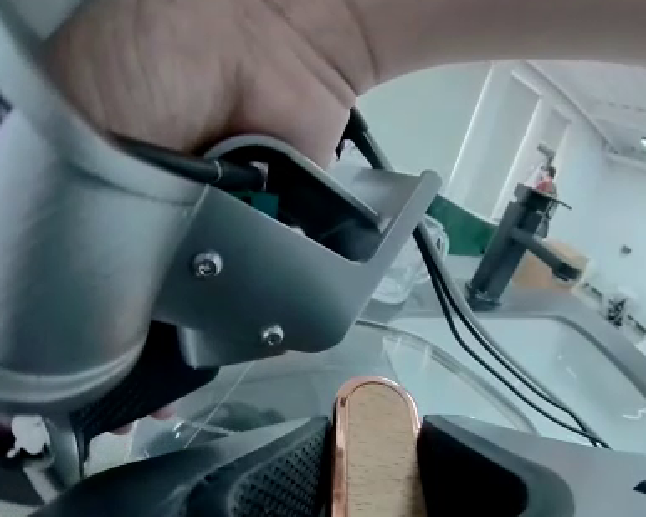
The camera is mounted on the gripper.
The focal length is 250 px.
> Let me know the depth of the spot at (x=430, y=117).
Its depth is about 273.7 centimeters.
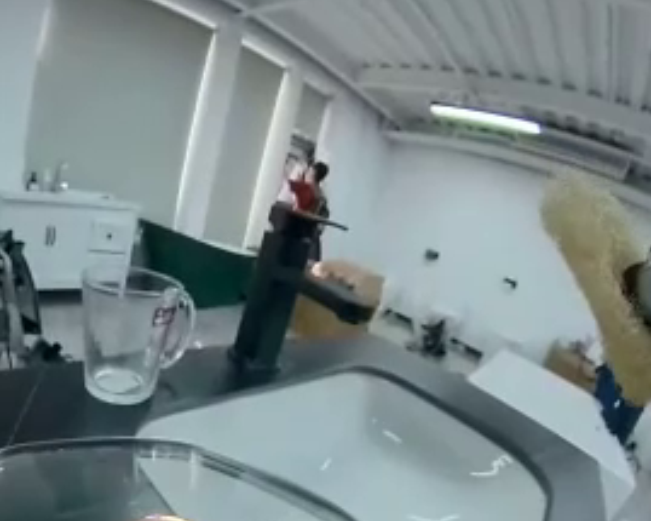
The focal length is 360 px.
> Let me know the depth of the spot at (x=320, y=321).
Its depth is about 327.4 centimeters.
